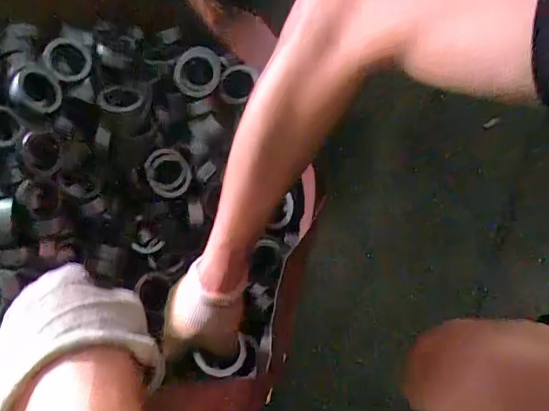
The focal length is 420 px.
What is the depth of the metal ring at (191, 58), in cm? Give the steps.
Edges: (197, 46), (197, 98)
Actual span ≈ 6.5 cm
Span in pixels = 98 − 46 = 52 px
Distance = focal length × actual span ÷ span in pixels = 420 × 6.5 ÷ 52 = 52.5 cm
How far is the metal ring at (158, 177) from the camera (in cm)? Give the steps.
Edges: (167, 148), (167, 198)
Actual span ≈ 6.4 cm
Span in pixels = 198 − 148 = 50 px
Distance = focal length × actual span ÷ span in pixels = 420 × 6.4 ÷ 50 = 53.8 cm
